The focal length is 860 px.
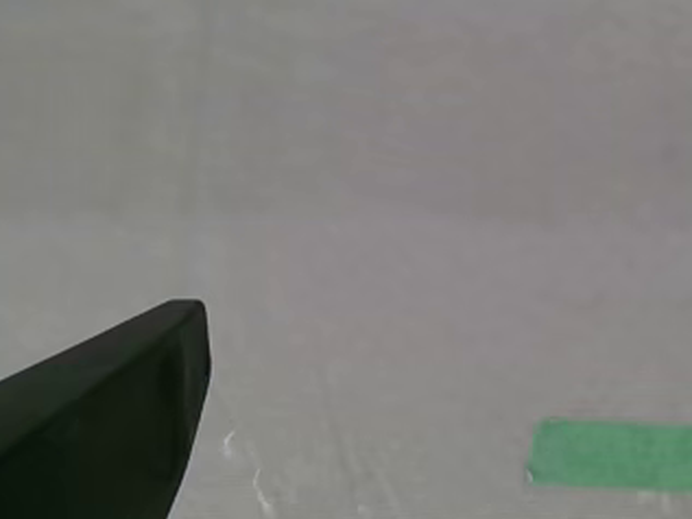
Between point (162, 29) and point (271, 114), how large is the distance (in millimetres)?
51

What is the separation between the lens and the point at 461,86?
285 millimetres

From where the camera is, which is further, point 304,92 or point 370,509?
point 304,92

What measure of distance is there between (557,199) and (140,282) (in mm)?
136

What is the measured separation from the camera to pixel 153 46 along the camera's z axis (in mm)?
301

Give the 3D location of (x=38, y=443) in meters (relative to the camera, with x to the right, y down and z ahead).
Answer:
(-0.025, 0.015, 0.075)

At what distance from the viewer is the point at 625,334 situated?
260 mm

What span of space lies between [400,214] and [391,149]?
2.3 cm

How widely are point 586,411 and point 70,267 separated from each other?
16.9cm

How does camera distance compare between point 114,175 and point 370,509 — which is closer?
point 370,509

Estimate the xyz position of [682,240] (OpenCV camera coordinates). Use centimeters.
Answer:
(10.7, -0.6, 26.4)

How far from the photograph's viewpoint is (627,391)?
0.256m

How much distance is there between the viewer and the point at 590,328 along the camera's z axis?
0.262 metres

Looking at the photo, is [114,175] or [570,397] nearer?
[570,397]

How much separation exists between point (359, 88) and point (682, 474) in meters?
0.160

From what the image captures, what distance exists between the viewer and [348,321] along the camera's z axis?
0.891ft

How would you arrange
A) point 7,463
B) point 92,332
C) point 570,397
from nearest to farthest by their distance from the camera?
1. point 7,463
2. point 570,397
3. point 92,332

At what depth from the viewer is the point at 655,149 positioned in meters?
0.272

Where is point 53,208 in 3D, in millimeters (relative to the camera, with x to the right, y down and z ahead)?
(-95, -17, 292)

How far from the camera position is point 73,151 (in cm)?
29.6

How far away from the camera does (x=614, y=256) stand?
26.6 cm

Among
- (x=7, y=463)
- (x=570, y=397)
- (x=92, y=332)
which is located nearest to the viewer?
(x=7, y=463)

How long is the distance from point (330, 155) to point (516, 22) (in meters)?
0.079
